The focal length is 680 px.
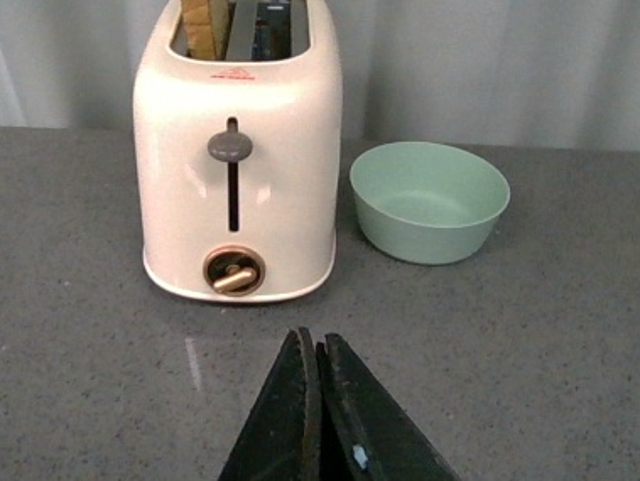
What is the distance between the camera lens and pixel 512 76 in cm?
64.4

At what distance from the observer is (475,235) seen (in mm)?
495

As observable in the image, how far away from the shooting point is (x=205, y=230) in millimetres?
409

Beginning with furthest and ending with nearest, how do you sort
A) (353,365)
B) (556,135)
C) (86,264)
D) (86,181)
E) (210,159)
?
(556,135) > (86,181) > (86,264) > (210,159) > (353,365)

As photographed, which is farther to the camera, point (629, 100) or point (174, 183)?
point (629, 100)

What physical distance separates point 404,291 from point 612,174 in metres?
0.289

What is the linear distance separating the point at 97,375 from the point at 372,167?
278mm

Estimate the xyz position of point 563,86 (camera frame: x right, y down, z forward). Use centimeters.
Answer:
(23.1, -14.7, 66.3)

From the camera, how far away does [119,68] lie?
0.646 m

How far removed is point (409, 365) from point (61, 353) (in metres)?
0.220

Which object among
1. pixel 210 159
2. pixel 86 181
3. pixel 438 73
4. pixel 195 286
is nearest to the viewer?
pixel 210 159

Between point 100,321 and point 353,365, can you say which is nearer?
point 353,365

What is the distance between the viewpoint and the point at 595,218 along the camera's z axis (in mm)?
589

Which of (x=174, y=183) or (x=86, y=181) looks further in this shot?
(x=86, y=181)

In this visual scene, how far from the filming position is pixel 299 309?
1.527 ft

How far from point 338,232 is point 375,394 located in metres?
0.460

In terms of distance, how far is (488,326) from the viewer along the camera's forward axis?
0.466 metres

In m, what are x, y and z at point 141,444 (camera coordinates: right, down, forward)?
(-0.099, 0.112, 0.366)

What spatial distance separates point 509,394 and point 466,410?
0.032 metres

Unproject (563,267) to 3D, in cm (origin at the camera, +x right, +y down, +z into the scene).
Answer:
(18.1, 2.0, 52.8)

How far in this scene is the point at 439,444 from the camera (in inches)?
15.17

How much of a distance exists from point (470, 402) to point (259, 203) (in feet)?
0.561

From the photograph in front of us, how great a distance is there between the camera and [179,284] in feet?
1.436
